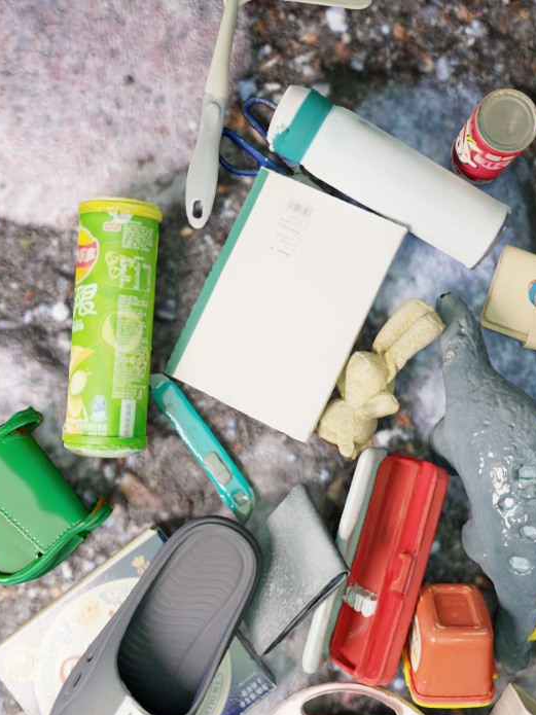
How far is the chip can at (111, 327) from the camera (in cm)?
82.2
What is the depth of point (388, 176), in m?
0.805
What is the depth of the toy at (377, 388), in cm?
84.5
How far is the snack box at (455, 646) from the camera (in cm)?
82.7
